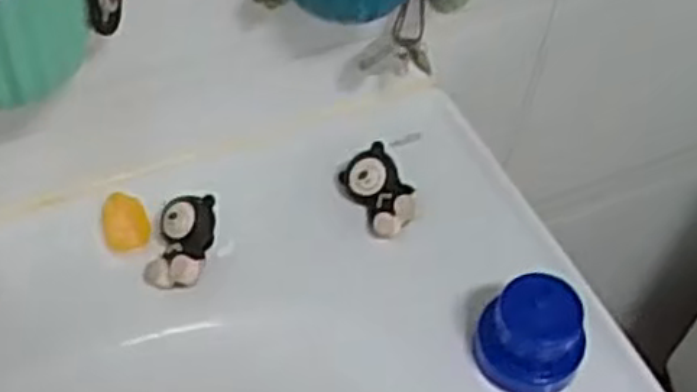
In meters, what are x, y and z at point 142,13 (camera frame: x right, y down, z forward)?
(-0.116, -0.103, 0.572)

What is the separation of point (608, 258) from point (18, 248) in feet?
2.16

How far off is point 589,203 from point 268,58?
0.51 m

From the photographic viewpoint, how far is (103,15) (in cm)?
50.0

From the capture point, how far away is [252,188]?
66.0cm

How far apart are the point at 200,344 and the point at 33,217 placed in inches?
5.25

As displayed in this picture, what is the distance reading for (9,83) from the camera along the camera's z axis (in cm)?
46.7

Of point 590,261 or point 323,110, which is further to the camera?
point 590,261

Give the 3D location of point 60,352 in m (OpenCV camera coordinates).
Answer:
(-0.185, 0.100, 0.639)

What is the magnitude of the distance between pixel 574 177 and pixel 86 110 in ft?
1.88

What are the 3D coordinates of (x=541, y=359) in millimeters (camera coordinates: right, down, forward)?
(107, 90, 554)

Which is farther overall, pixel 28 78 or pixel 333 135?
pixel 333 135

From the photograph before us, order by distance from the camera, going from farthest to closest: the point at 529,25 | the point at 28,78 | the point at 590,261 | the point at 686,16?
1. the point at 590,261
2. the point at 686,16
3. the point at 529,25
4. the point at 28,78

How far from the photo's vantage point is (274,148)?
2.165 feet

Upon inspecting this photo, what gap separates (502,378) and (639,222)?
1.710 ft

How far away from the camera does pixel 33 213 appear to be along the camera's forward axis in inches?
24.44

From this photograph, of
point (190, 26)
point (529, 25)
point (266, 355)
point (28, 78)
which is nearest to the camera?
point (28, 78)

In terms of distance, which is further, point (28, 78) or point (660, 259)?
point (660, 259)

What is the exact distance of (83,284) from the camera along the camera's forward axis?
640 millimetres

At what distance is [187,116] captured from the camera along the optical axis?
624 millimetres

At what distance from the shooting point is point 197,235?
0.60 m

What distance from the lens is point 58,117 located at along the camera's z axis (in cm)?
60.0

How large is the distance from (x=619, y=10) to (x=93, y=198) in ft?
1.80
